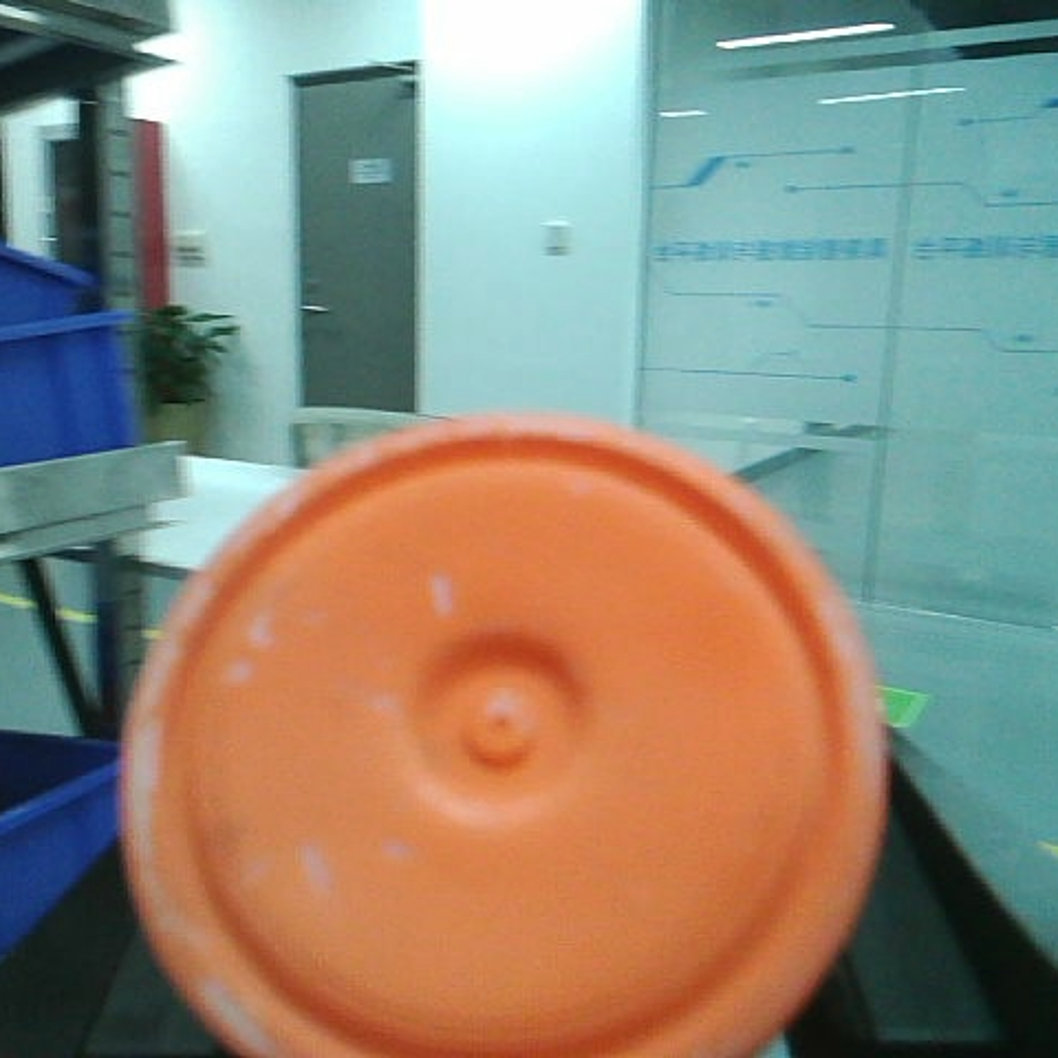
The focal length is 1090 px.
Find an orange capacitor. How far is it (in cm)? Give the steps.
Location: (505, 737)
Edges: (126, 736), (882, 736)
Apparent size = 882 − 126 = 756 px
Actual size ≈ 5.2 cm
Distance = focal length × actual size ÷ apparent size = 1090 × 5.2 ÷ 756 = 7.5 cm
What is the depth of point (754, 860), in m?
0.072
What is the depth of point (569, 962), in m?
0.070
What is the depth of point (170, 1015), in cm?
7.8
